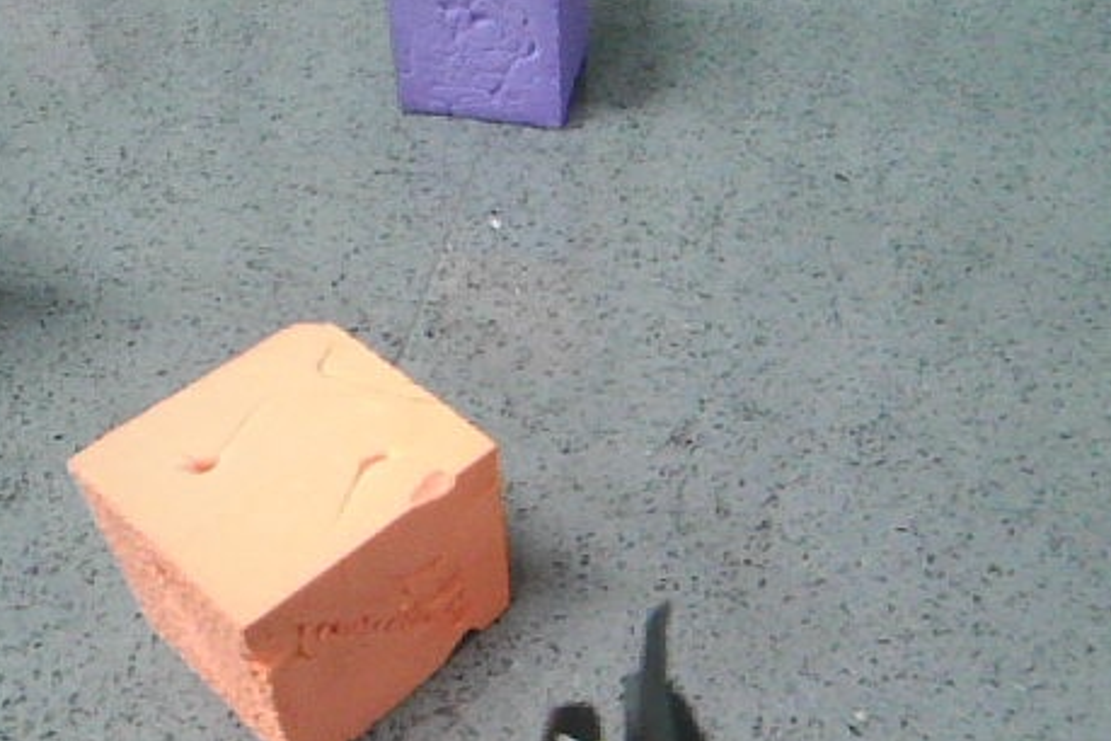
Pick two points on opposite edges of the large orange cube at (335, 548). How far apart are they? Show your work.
Real size ≈ 8.2 cm
Edges: (194, 385), (438, 667)
Size in the image = √((438 - 194)² + (667 - 385)²) = 373 px
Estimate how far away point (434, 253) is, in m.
0.378
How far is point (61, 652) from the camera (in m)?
0.281
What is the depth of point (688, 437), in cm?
32.7
